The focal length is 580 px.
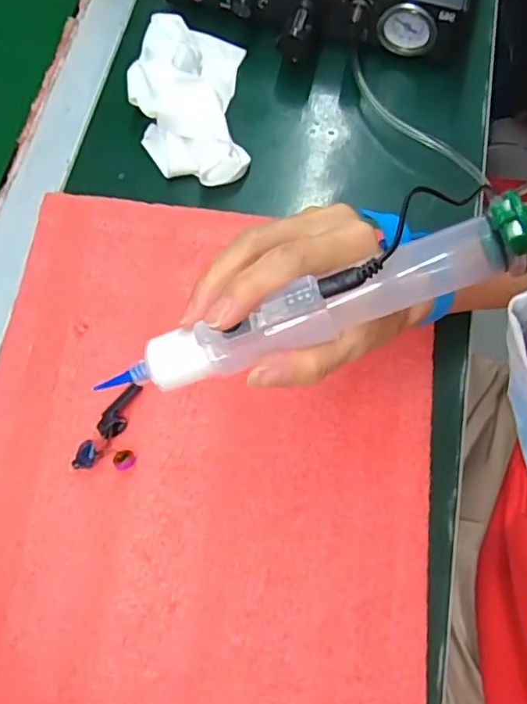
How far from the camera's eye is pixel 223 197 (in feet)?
1.345

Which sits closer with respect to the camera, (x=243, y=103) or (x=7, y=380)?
(x=7, y=380)

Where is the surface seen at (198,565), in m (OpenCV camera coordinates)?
(-0.033, 0.116, 0.342)

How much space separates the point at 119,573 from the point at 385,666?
15.3 centimetres

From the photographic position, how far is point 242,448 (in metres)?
0.358

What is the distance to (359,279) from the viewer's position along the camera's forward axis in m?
0.222

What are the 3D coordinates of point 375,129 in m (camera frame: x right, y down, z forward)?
(0.087, -0.174, 0.431)

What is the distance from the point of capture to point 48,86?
0.451 metres

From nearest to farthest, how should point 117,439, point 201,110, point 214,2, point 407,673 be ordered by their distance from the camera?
point 407,673, point 117,439, point 201,110, point 214,2

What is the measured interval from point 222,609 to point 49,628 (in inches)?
3.61

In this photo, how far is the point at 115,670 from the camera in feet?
1.091

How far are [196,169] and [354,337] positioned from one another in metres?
0.219

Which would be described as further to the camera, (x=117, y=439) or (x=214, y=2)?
(x=214, y=2)

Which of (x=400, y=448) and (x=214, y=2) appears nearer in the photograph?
(x=400, y=448)

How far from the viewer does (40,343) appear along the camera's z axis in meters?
0.380

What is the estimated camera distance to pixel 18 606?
34.6cm

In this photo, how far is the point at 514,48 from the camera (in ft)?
2.349

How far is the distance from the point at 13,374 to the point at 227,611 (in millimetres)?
187

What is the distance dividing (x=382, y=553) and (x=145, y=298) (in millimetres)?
213

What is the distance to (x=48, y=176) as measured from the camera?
0.423 meters

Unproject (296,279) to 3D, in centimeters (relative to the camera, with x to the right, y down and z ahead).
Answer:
(1.4, -2.9, 22.7)

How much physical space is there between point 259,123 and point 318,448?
0.245m

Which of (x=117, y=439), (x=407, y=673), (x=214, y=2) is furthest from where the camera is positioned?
(x=214, y=2)
